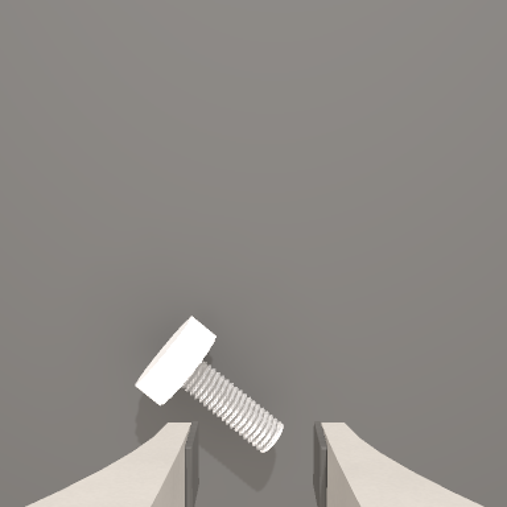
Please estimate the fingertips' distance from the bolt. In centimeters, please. 4.7 cm
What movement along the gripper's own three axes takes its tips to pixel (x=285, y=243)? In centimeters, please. 1.0 cm right; 4.8 cm up; 6.4 cm forward
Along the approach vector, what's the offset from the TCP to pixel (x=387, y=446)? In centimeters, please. 6.5 cm
